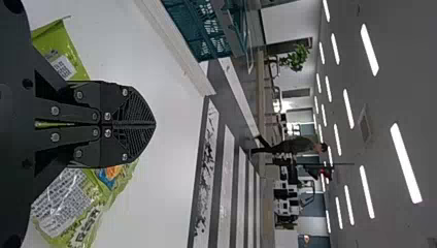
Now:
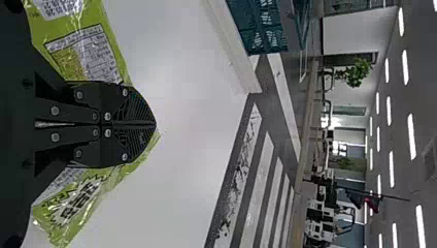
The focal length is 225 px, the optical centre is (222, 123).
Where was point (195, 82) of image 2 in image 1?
[155, 96]
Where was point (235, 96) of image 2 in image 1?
[193, 100]
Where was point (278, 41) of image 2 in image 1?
[223, 47]
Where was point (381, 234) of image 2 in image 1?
[337, 197]
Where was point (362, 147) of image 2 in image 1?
[312, 124]
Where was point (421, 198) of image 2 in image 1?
[362, 160]
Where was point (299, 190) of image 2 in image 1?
[264, 174]
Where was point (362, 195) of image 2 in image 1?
[317, 167]
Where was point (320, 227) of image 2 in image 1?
[287, 204]
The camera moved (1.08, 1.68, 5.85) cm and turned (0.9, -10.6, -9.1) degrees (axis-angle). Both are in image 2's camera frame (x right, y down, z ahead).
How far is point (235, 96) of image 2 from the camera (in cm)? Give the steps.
Match in image 1: (193, 100)
Lens distortion: small
Without the rotation = (193, 100) rotated by (-0.9, 10.6, 9.1) degrees = (238, 103)
Shift in y = 103 - 96 = 7 px, too small to triangulate
Depth by eye ≈ 59.9 cm
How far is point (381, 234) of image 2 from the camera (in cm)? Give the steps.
Match in image 1: (337, 197)
Lens distortion: small
Without the rotation = (337, 197) rotated by (-0.9, 10.6, 9.1) degrees = (380, 233)
Shift in x = 380 - 381 = -1 px, too small to triangulate
Depth by eye ≈ 805.9 cm
